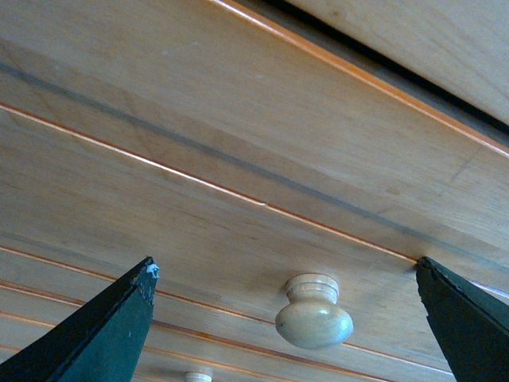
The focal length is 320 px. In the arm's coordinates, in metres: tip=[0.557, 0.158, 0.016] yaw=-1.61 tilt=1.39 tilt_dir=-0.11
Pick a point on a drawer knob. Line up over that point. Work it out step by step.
Drawer knob: at (314, 321)
Going straight down, the gripper lands at: (279, 265)
Error right in the image ~ 0.015 m
Error up in the image ~ -0.013 m
Image right, in the arm's axes = (cos(yaw), sin(yaw)) = (cos(-1.61), sin(-1.61)) = (-0.039, -0.999)
Image up, in the arm's axes = (-sin(yaw), cos(yaw)) = (0.999, -0.039)
Move = error right * image right + error up * image up = 0.015 * (-0.039, -0.999) + (-0.013) * (0.999, -0.039) = (-0.014, -0.014) m
New position = tip + move = (0.557, 0.158) + (-0.014, -0.014) = (0.543, 0.144) m
Length of the move = sqrt((-0.014)**2 + (-0.014)**2) = 0.01980 m
Lined up already (within 0.02 m)? 0.01980 < 0.02, so yes
